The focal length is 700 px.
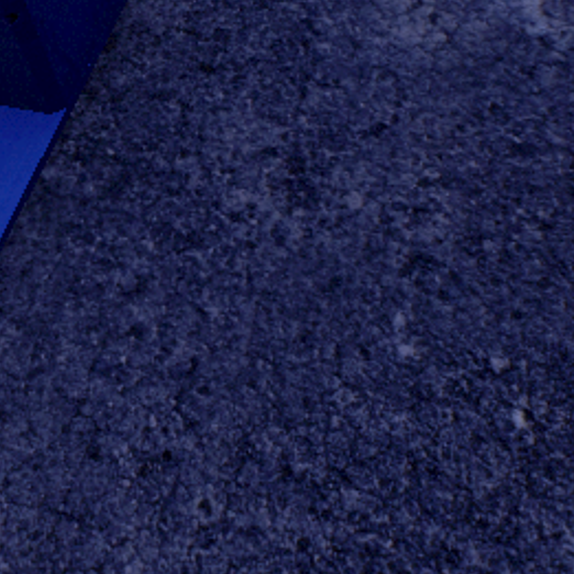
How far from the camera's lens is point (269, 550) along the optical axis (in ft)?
6.69

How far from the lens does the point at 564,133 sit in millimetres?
2585

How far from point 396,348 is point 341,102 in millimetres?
962

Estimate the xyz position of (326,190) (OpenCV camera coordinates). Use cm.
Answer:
(13, -35, 248)

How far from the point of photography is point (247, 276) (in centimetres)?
235

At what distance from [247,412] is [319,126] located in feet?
3.51

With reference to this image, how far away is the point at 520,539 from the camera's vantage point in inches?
81.4

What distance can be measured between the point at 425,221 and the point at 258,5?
1203 mm

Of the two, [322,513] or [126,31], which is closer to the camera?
[322,513]

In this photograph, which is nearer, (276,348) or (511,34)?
(276,348)

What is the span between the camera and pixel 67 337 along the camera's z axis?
2.26 metres

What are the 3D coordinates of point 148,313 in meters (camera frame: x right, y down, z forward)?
(-0.45, 0.07, 2.29)

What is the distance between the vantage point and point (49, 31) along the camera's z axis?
2.28m

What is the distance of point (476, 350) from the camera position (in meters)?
2.26

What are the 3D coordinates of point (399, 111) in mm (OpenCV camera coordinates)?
(416, -671, 2623)

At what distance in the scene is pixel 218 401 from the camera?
219 centimetres

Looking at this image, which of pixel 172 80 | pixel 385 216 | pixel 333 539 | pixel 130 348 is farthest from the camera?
pixel 172 80

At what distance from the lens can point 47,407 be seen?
217 cm

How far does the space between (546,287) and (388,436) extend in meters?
0.70

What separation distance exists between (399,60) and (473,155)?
504 millimetres

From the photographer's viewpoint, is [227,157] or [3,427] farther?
[227,157]

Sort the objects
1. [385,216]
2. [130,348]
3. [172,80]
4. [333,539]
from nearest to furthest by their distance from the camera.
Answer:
[333,539] → [130,348] → [385,216] → [172,80]

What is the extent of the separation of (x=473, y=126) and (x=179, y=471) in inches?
61.4
